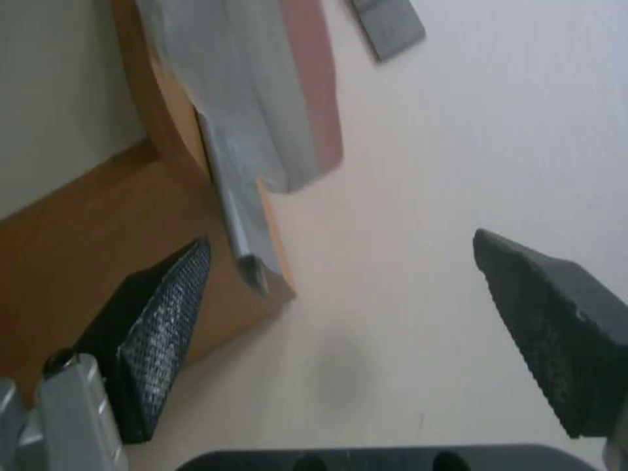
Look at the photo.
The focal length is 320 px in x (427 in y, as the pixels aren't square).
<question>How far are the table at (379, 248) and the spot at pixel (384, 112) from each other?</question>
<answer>Roughly 0.165 m.</answer>
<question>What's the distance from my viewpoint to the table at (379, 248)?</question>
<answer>Roughly 0.438 m.</answer>
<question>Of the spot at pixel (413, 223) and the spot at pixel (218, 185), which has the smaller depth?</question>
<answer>The spot at pixel (218, 185).</answer>
